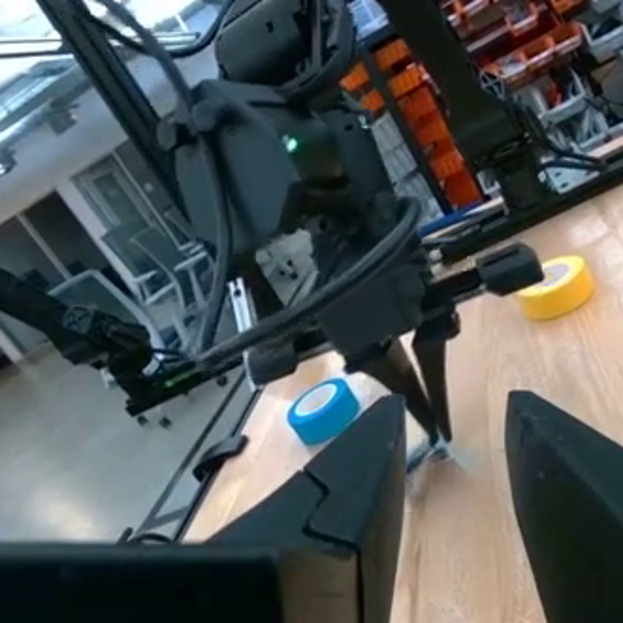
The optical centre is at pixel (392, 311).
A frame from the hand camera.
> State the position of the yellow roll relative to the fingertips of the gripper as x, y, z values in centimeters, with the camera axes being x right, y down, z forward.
(11.8, -2.9, 38.2)
